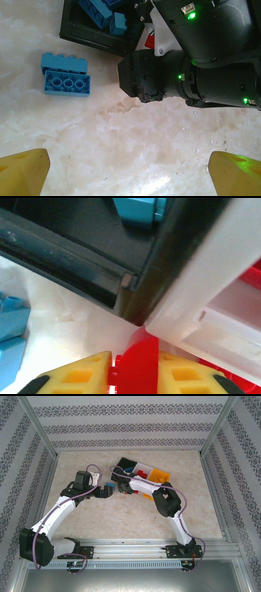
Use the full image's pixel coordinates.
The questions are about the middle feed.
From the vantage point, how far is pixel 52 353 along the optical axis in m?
0.11

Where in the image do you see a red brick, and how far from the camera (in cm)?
(138, 355), 7.3 cm

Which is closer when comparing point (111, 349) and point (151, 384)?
point (151, 384)

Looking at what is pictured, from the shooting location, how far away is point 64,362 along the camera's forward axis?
0.366 feet

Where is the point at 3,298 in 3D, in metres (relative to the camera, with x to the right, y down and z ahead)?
(-0.090, 0.000, 0.112)

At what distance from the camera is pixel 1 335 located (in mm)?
94

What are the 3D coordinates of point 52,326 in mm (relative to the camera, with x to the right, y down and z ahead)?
(-54, 20, 111)

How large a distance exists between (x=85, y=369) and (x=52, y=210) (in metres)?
0.10

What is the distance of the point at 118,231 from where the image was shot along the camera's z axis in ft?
0.33

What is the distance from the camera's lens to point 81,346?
0.360 feet

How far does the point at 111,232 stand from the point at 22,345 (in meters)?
0.10

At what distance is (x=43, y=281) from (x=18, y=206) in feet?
0.17

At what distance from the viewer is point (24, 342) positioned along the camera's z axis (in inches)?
4.23

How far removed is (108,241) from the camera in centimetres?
10.1

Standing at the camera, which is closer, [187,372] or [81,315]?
[187,372]

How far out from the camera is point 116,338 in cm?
10.7

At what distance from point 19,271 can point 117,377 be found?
0.319 feet
